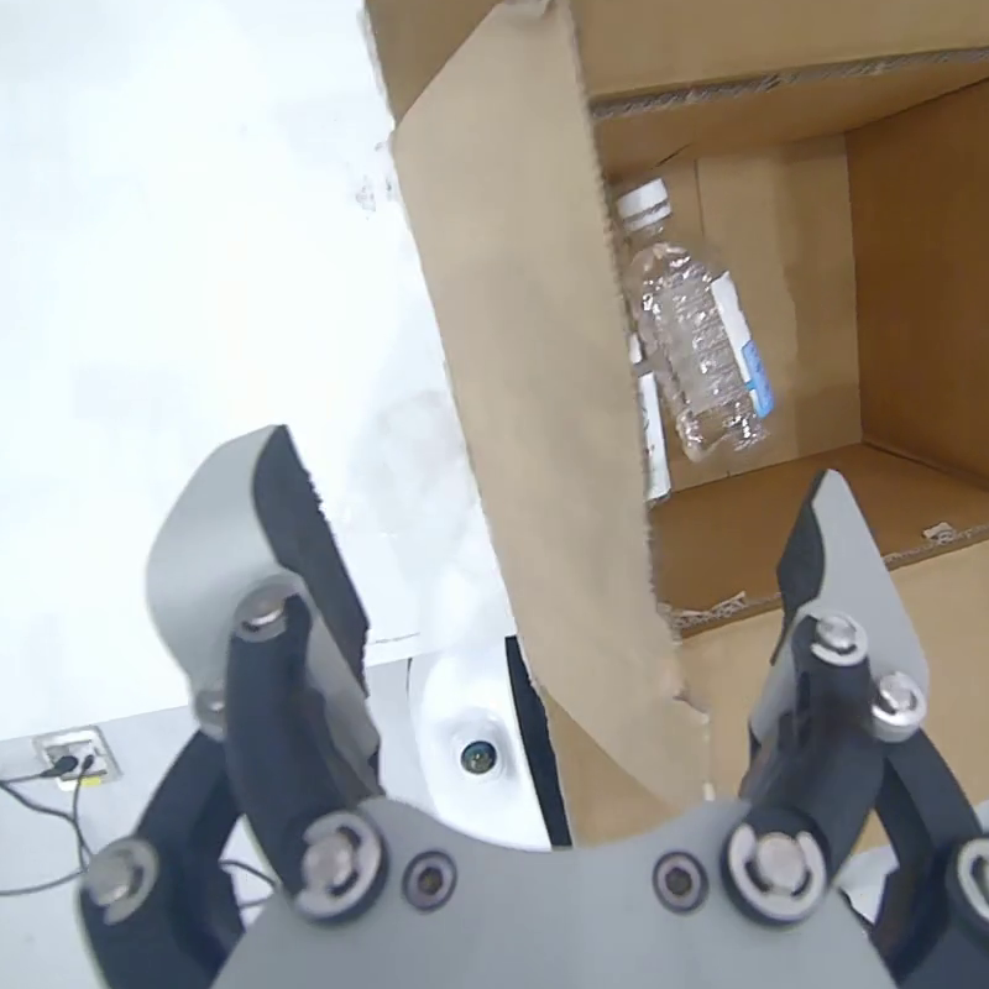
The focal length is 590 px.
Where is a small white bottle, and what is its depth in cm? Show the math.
Location: (701, 351)
Edges: (642, 185), (735, 448)
Apparent size = √((735 − 642)² + (448 − 185)²) = 279 px
True size ≈ 16.9 cm
Distance from the camera = focal length × true size ÷ apparent size = 590 × 16.9 ÷ 279 = 35.7 cm
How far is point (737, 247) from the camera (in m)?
0.398
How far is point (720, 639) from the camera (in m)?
0.284
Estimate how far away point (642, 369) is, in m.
0.381
